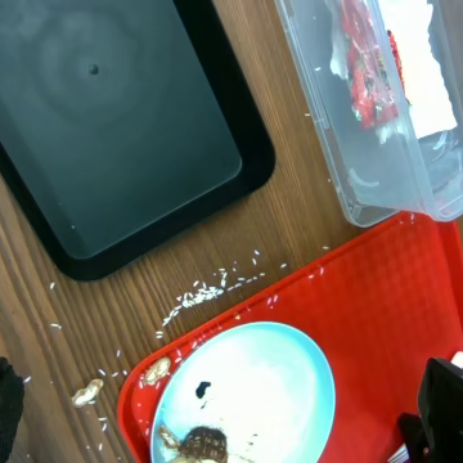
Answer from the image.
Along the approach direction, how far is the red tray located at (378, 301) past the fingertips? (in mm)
~299 mm
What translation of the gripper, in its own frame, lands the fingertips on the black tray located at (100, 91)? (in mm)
left: 91 mm, up: 29 mm, forward: 260 mm
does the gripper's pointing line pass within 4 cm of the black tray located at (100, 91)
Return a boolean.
false
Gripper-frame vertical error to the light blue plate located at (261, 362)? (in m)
down: 0.21 m
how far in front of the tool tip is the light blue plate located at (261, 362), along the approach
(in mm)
~223 mm
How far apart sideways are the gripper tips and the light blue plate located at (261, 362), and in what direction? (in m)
right: 0.04 m
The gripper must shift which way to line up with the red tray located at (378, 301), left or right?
right
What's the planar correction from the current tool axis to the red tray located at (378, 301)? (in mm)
right: 170 mm, down: 192 mm
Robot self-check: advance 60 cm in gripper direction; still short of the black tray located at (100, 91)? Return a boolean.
false
